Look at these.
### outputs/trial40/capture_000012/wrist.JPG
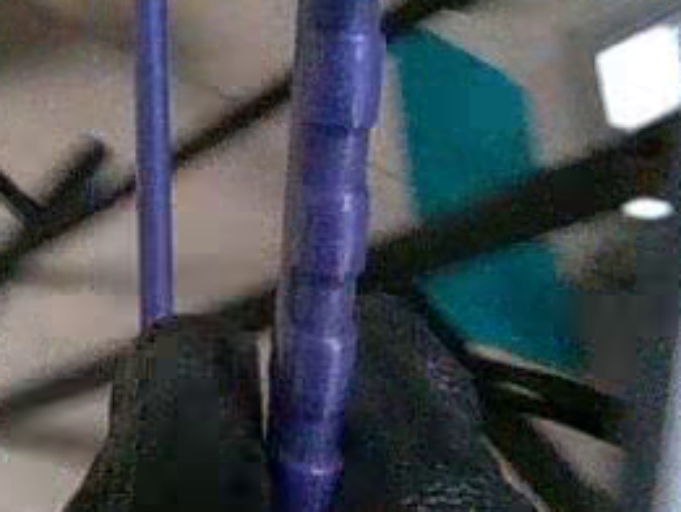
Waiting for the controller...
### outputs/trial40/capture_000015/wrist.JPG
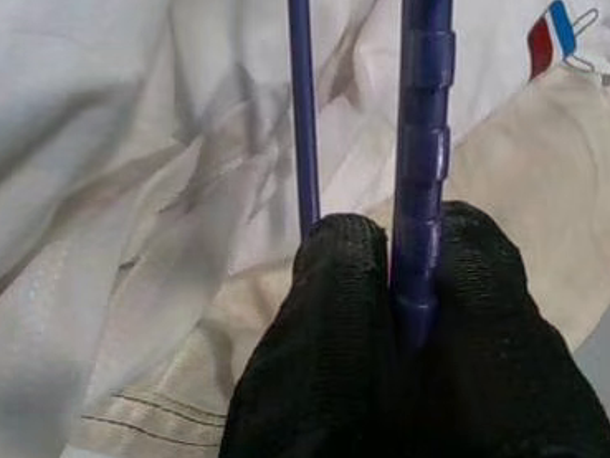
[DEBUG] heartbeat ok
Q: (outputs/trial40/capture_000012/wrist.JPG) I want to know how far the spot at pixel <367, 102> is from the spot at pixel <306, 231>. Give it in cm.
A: 1
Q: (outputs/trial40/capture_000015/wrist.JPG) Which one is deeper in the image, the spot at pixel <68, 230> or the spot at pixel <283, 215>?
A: spot at pixel <283, 215>
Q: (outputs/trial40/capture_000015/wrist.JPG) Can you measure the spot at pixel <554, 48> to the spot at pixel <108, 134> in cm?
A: 26
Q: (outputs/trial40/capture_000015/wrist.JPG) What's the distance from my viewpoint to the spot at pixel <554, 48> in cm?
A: 32
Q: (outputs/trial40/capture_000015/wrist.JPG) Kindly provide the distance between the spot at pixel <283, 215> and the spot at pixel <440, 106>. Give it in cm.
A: 10
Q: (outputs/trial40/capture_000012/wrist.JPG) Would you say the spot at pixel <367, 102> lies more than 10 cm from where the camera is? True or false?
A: False
